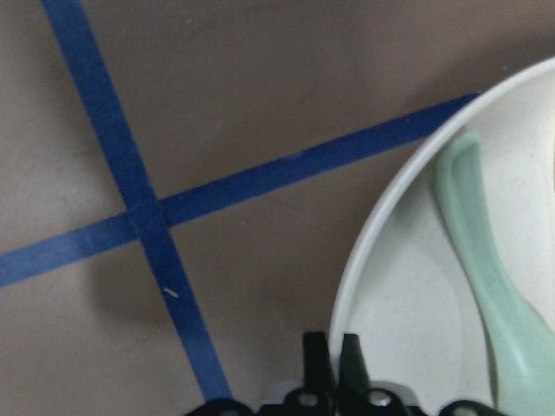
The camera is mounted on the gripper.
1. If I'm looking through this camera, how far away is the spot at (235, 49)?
The spot at (235, 49) sits about 15.9 cm away.
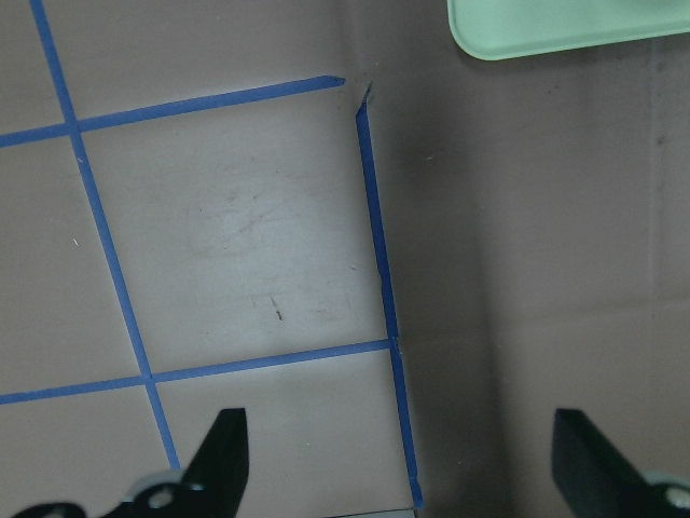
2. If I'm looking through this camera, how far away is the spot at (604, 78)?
The spot at (604, 78) sits about 41.9 cm away.
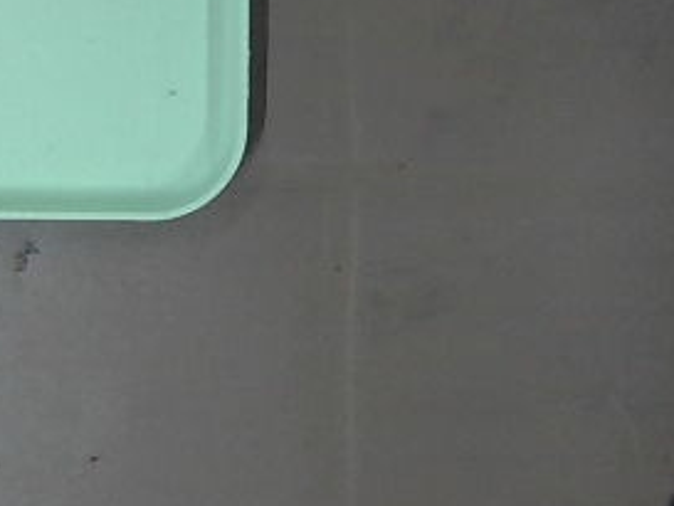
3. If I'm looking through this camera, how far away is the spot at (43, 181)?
The spot at (43, 181) sits about 41.2 cm away.
